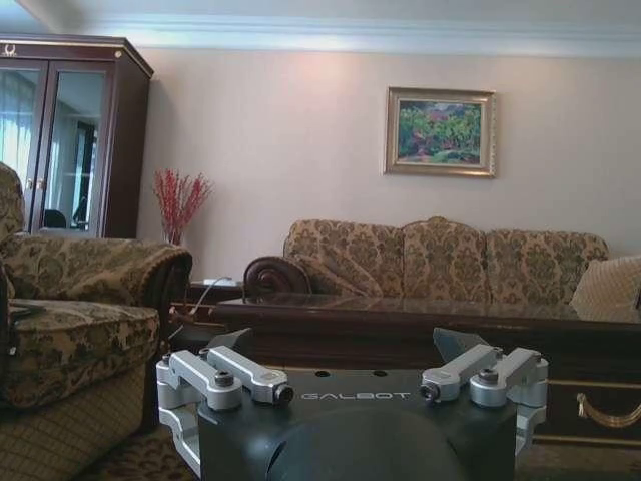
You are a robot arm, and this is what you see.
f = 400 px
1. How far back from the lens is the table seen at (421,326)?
Its depth is about 0.64 m.
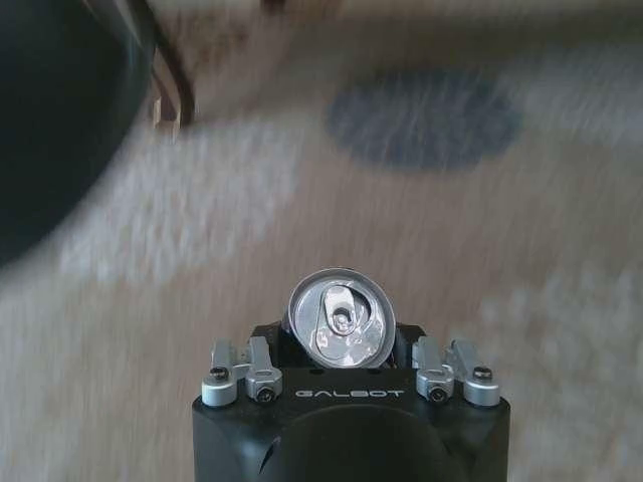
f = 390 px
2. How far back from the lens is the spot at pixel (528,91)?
Its depth is about 0.71 m.
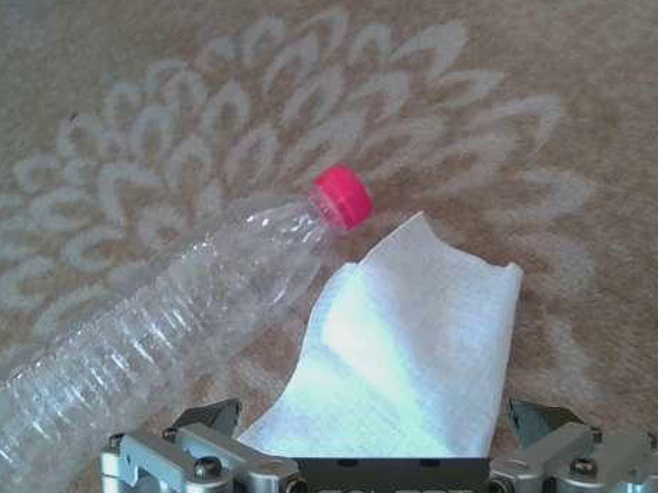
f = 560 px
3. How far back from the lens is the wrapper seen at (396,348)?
Its depth is about 0.25 m.
